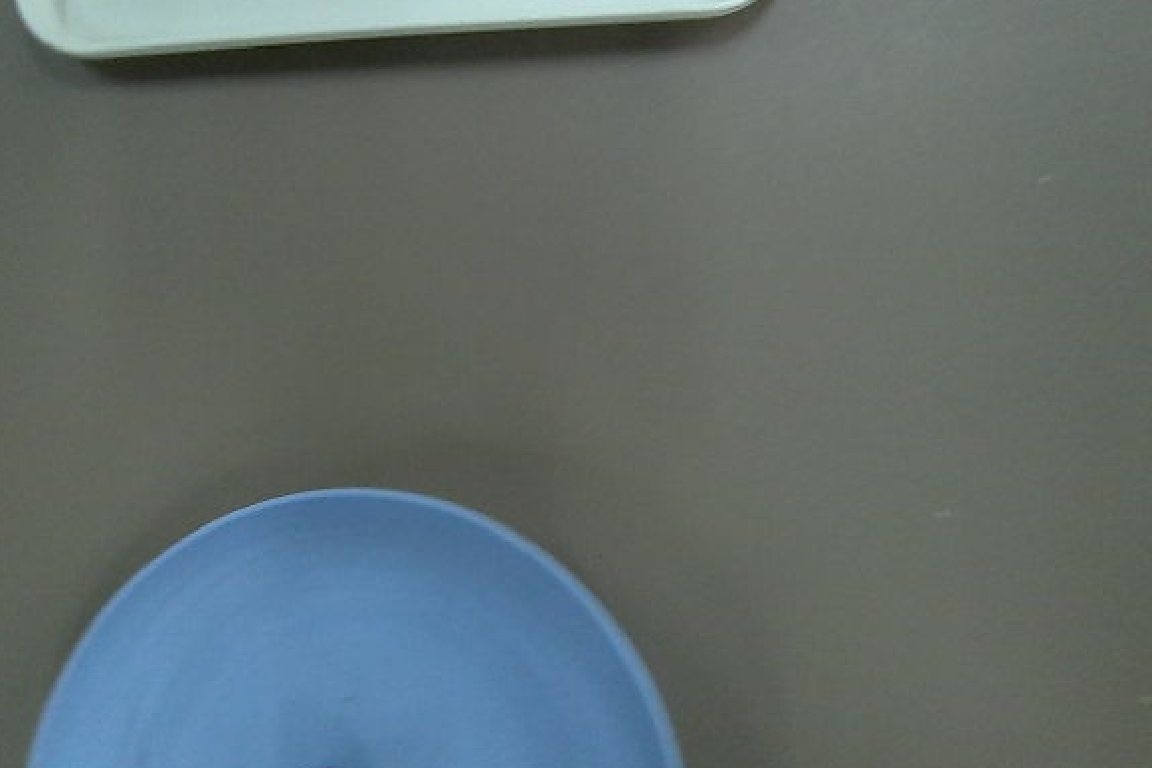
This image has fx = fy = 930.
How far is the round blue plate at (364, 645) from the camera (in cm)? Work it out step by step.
Physical span: about 18.7 cm
Edge pixels: (71, 657), (639, 657)
Span in pixels = 639 - 71 = 568 px
Depth = focal length * physical span / span in pixels = 930 * 18.7 / 568 = 30.6 cm
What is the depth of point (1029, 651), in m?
0.305
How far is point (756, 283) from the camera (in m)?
0.332
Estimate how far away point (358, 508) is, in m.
0.312
